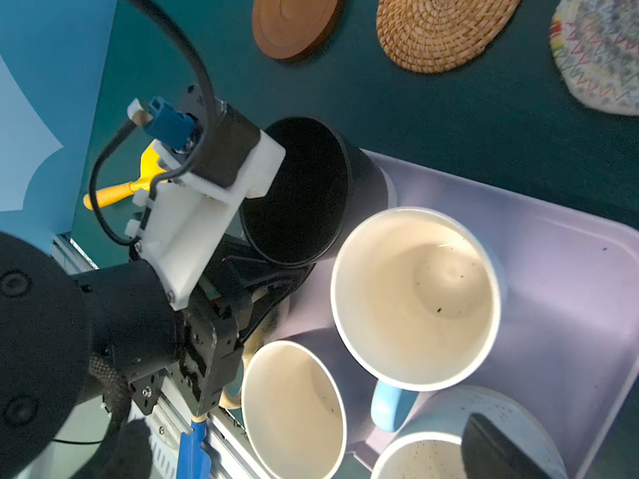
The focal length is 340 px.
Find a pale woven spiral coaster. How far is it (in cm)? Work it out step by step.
Position in the image: (447, 4)
Opposite edges: (377, 16), (510, 16)
Size in pixels = 510 - 377 = 133 px
Physical size ≈ 10.2 cm
Depth = focal length · physical size / size in pixels = 340 · 10.2 / 133 = 26.1 cm
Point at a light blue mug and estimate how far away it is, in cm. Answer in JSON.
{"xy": [416, 284], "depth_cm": 25.8}
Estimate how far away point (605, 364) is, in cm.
20.0
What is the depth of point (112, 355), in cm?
15.6
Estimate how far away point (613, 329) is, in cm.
19.9
